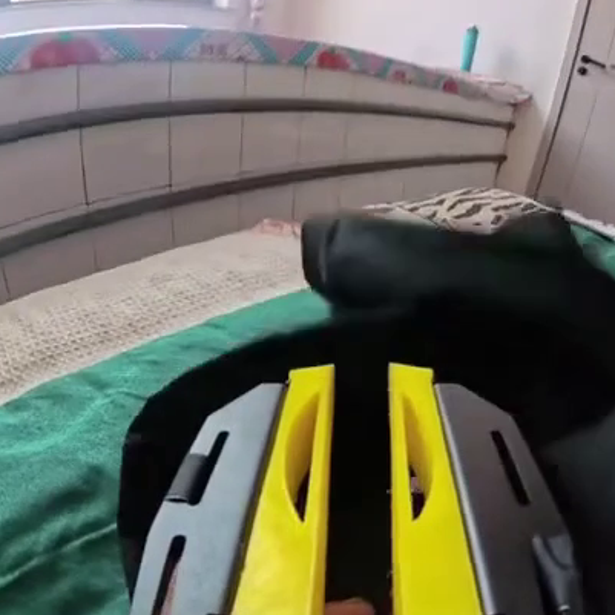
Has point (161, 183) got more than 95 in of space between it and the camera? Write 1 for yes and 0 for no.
0
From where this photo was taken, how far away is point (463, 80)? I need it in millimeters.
Looks like 2209 mm.
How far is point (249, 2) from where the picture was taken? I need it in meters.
Approximately 3.548 m.
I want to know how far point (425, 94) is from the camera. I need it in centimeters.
Depth: 203.5 cm.
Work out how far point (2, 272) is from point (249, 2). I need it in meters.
About 3.689 m, straight-line.
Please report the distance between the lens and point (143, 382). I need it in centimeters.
About 43.5 cm from the camera.
